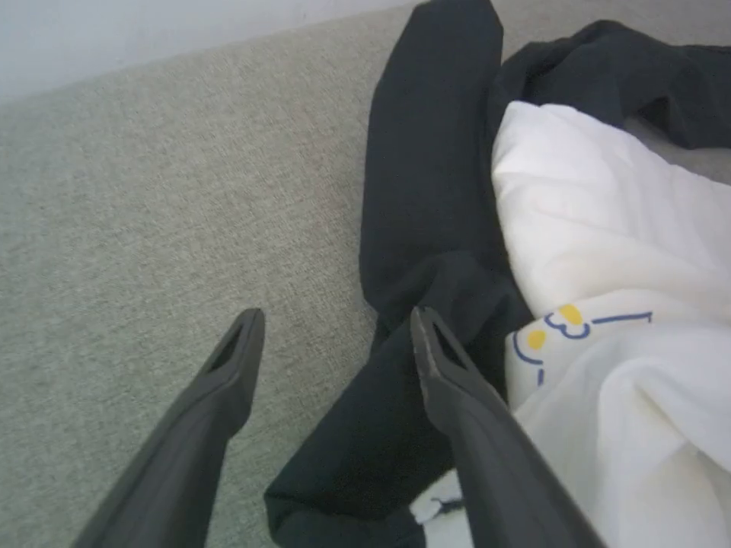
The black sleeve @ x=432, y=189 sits 161 millimeters from the camera.
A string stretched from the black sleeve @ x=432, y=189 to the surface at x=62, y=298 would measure 160 millimeters.
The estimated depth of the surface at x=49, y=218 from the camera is 164 millimeters.
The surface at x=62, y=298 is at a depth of 147 millimeters.
